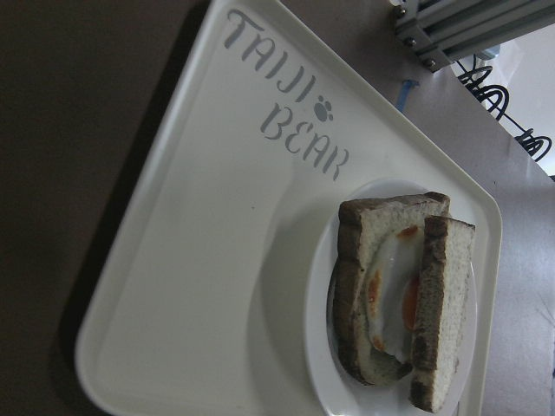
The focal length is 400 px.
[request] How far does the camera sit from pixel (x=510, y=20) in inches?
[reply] 13.1
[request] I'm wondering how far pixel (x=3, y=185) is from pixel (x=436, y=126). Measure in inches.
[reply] 14.6
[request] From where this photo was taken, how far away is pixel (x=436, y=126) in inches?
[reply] 16.1
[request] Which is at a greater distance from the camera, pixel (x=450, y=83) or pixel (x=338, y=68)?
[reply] pixel (x=450, y=83)
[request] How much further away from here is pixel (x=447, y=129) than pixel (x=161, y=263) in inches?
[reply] 7.8
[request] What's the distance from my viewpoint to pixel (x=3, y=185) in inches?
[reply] 7.1
